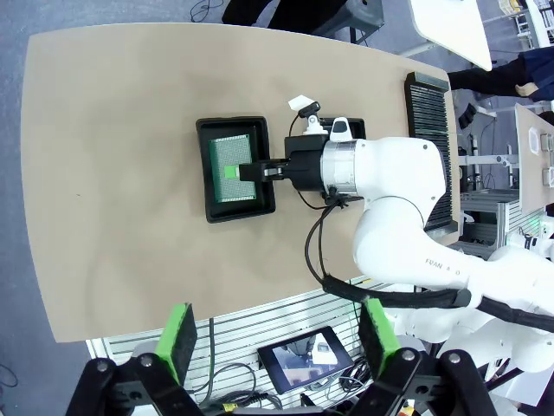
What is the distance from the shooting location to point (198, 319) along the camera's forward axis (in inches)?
23.29

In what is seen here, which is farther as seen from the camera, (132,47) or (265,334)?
(265,334)

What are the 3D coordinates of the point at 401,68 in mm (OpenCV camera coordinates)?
(357, -413, 791)

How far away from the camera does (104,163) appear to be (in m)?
0.49

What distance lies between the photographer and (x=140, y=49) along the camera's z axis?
49.5 cm

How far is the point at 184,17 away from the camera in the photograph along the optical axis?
4.280 feet

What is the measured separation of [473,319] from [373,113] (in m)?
0.62

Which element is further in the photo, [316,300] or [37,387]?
[37,387]

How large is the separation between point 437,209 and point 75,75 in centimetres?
97.8

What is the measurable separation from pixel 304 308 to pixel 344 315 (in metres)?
0.16

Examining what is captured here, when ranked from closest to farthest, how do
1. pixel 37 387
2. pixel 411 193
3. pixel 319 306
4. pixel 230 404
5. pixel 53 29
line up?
pixel 411 193
pixel 230 404
pixel 319 306
pixel 53 29
pixel 37 387

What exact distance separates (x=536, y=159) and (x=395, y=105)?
1.31m

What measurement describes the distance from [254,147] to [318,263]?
0.30m

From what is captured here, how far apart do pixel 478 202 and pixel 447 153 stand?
3.530 feet

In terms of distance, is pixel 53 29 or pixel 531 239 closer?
pixel 53 29

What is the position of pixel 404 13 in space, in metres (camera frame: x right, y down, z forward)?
(1.023, -1.598, 2.013)

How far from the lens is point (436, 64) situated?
86.58 inches

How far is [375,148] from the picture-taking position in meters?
0.42

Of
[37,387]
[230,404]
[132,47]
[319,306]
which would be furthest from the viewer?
[37,387]

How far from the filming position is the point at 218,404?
2.478 feet

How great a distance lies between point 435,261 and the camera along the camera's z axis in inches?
15.23

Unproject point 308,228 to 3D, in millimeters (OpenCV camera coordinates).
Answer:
(68, 36, 690)

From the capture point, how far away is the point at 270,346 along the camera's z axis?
0.82m
